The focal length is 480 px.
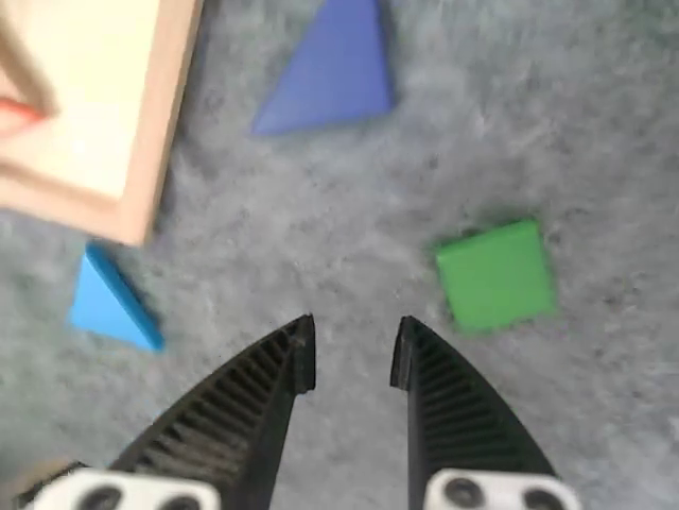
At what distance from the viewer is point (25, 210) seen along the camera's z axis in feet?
0.546

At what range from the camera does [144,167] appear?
0.161 metres

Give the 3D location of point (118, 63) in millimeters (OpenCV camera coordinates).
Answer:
(-69, -59, 154)

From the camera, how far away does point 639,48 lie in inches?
6.03

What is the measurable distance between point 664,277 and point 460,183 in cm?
9.0

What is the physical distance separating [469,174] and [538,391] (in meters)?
0.102

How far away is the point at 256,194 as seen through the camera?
6.77 inches

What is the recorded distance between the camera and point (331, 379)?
0.669ft

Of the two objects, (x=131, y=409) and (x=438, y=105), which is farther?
(x=131, y=409)

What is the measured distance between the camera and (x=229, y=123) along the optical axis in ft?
0.532

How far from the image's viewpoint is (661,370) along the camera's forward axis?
202mm

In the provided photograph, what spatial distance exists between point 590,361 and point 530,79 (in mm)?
118

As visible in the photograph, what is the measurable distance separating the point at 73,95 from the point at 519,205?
0.511 feet

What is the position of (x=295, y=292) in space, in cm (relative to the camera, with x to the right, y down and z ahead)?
(-1.5, 1.7, 18.8)

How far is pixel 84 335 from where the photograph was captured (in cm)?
19.5

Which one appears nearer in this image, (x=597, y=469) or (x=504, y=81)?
(x=504, y=81)

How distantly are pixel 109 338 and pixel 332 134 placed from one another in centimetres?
12.2

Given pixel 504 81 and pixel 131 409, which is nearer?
pixel 504 81

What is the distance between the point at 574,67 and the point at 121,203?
0.156m

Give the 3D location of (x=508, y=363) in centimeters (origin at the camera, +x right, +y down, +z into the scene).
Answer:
(7.2, 4.7, 20.1)

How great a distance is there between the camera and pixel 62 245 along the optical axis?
0.590 feet
